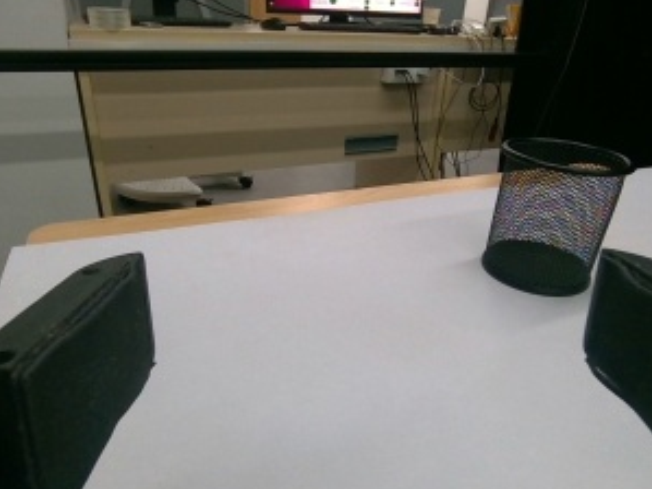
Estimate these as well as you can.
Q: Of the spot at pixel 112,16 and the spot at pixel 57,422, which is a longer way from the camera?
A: spot at pixel 112,16
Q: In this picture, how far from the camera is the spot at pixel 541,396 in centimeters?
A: 25.9
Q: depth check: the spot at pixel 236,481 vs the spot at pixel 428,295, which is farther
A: spot at pixel 428,295
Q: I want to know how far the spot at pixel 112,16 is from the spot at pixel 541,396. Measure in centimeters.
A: 133.7
